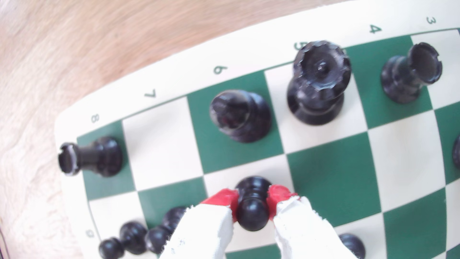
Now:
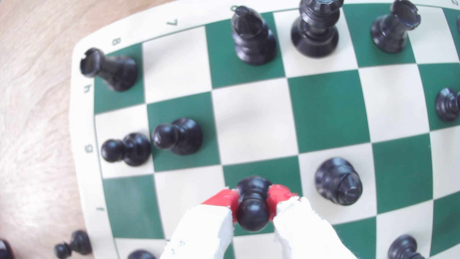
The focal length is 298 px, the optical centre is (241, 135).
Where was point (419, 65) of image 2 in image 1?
[436, 111]
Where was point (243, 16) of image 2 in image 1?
[223, 110]
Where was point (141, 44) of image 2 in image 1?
[120, 121]
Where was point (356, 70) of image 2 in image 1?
[366, 133]
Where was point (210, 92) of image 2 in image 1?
[202, 177]
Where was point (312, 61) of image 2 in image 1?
[313, 130]
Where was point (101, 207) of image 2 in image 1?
out of view
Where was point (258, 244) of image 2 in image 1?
out of view
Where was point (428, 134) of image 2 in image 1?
[443, 188]
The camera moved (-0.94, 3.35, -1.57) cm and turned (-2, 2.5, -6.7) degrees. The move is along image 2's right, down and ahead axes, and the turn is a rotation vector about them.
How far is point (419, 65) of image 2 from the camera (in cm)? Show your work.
In image 1: (436, 111)
Lens distortion: too large to triangulate
Estimated depth ≈ 13.0 cm
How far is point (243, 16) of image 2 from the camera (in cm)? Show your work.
In image 1: (223, 110)
Lens distortion: too large to triangulate
Estimated depth ≈ 10.4 cm
